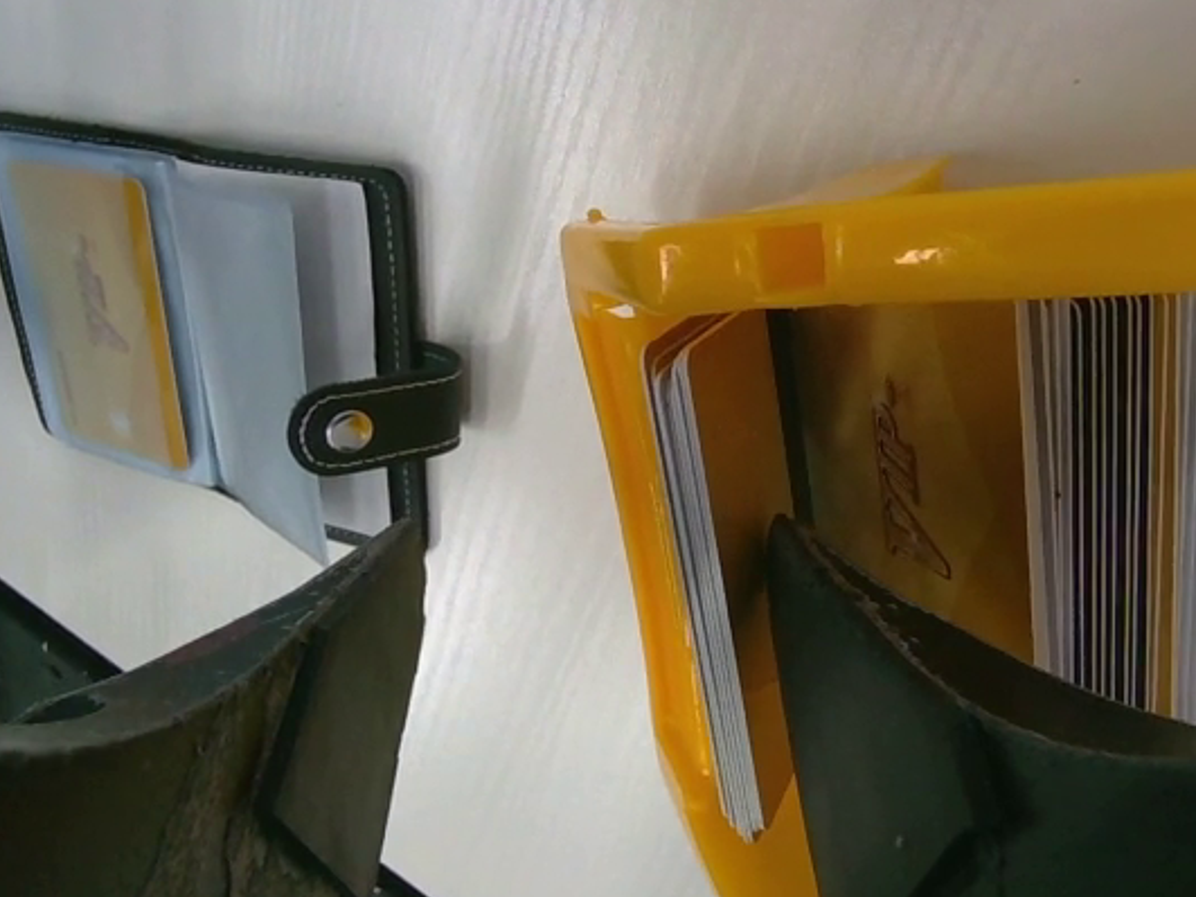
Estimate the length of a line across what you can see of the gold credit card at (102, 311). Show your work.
Physical size ~ 8.5 cm
Endpoints: (73, 167), (133, 456)
Size in pixels = sqrt((133 - 73)**2 + (456 - 167)**2) = 295 px
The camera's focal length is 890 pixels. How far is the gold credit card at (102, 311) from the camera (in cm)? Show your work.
Depth = focal length * physical size / size in pixels = 890 * 8.5 / 295 = 25.6 cm
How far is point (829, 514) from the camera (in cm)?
16.1
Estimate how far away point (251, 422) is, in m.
0.236
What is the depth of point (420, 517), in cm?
23.3
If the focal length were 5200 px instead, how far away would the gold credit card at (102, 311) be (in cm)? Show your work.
Depth = focal length * physical size / size in pixels = 5200 * 8.5 / 295 = 149.8 cm
